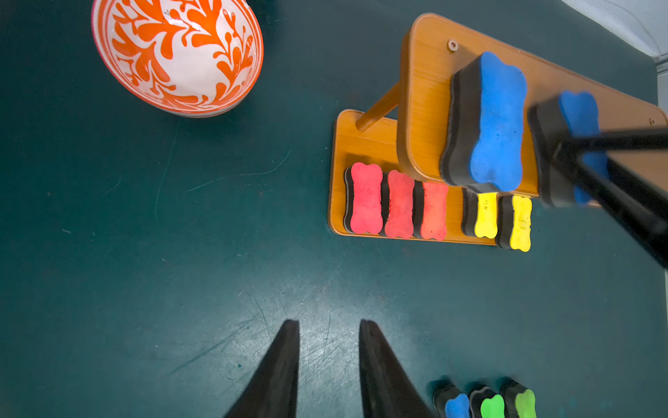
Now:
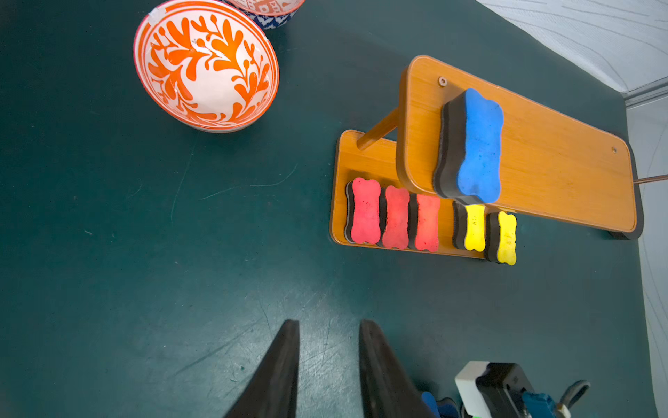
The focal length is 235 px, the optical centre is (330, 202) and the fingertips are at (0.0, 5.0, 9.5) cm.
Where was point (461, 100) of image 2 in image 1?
[476, 67]
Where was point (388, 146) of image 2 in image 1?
[390, 126]
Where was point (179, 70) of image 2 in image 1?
[152, 47]
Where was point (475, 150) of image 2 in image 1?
[491, 128]
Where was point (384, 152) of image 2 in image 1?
[386, 133]
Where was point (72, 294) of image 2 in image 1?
[54, 297]
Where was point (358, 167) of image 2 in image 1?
[358, 150]
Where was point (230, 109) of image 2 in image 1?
[212, 90]
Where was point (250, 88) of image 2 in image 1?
[234, 66]
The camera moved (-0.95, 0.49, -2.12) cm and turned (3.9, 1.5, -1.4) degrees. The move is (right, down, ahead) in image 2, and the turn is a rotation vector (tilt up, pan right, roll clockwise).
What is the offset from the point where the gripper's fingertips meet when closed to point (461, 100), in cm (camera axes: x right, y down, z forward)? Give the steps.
Same point in image 1: (476, 67)
Lens distortion: small
With the camera's turn undone = (476, 67) rotated by (-3.9, -1.5, 1.4) degrees = (466, 93)
Disparity in y = 93 - 100 = -7 px, too small to triangulate
Depth ≈ 15.6 cm
Right of the camera ≈ 8.8 cm
Down from the camera ≈ -6.3 cm
From the fingertips = (right, down, depth) - fingertips = (8.8, -6.3, 15.6) - (0.0, 5.0, 9.5) = (8.8, -11.3, 6.1) cm
Between the fingers? no
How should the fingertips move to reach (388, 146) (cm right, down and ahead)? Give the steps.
Same point in image 1: (390, 126)
Lens distortion: small
With the camera's turn undone = (390, 126) rotated by (-3.9, -1.5, 1.4) degrees = (384, 145)
Disparity in x = 384 - 388 = -4 px, too small to triangulate
Depth ≈ 31.4 cm
Right of the camera ≈ 7.7 cm
Down from the camera ≈ -7.0 cm
From the fingertips = (right, down, depth) - fingertips = (7.7, -7.0, 31.4) - (0.0, 5.0, 9.5) = (7.7, -12.0, 21.9) cm
Between the fingers? no
